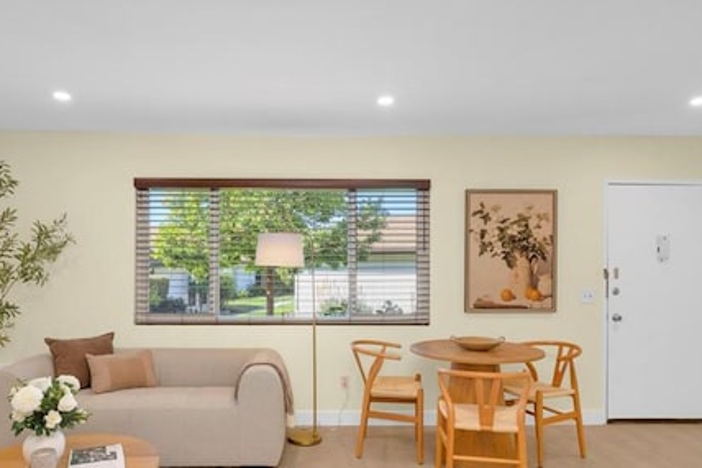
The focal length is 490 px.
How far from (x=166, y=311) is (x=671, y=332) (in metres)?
4.50

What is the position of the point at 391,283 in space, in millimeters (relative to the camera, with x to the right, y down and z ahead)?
(353, 454, 4457)

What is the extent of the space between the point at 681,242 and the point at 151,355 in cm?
471

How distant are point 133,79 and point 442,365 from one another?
3.30 m

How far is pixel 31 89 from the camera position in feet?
10.6

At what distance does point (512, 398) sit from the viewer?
4.02m

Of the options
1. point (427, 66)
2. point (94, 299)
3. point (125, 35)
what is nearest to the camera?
point (125, 35)

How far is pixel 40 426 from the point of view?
7.41ft

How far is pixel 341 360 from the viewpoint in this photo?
4.32 meters

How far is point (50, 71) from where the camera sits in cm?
295

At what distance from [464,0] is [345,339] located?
9.43 feet

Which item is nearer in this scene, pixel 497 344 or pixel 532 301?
pixel 497 344

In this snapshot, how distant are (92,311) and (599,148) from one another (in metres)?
4.72

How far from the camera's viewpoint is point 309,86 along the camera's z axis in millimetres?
3251

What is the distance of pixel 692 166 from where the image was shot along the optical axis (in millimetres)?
4671

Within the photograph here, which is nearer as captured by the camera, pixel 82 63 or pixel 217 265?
pixel 82 63

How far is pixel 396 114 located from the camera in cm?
388

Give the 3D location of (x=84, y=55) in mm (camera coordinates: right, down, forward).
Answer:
(-1499, -997, 2747)

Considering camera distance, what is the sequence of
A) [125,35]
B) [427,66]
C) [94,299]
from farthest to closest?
[94,299], [427,66], [125,35]

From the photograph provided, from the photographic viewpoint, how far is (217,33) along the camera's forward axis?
2.53m

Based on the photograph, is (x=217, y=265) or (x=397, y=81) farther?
(x=217, y=265)

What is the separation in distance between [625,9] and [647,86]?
1175mm

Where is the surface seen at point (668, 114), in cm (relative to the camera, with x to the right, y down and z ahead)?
(241, -90, 401)
